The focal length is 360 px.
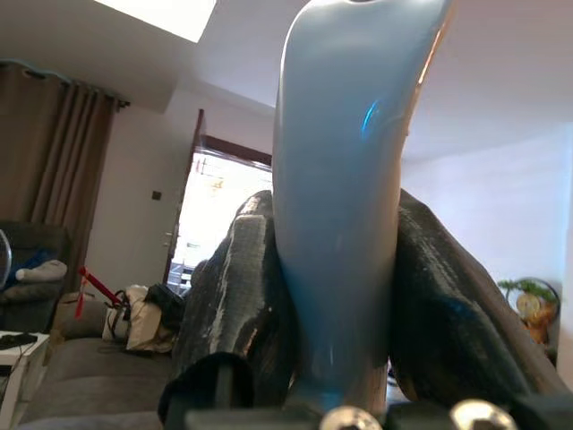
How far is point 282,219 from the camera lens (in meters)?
0.064

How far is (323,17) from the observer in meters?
0.065

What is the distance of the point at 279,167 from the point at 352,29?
27 mm

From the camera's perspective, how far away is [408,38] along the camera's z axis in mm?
61

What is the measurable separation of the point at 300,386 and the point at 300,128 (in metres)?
0.048

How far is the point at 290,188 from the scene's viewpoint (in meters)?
0.062

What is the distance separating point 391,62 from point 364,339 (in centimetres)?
4.9

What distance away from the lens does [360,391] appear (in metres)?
0.070

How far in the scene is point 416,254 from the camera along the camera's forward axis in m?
0.060

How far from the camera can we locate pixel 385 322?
6.7cm

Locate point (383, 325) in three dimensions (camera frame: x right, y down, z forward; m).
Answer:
(0.018, 0.021, 0.067)

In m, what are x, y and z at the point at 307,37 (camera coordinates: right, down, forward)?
(0.004, -0.031, 0.064)

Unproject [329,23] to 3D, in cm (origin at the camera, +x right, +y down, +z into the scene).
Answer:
(0.8, -3.3, 6.4)

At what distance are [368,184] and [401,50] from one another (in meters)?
0.024

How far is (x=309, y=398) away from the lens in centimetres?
6.9

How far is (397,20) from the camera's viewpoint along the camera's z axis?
0.062m
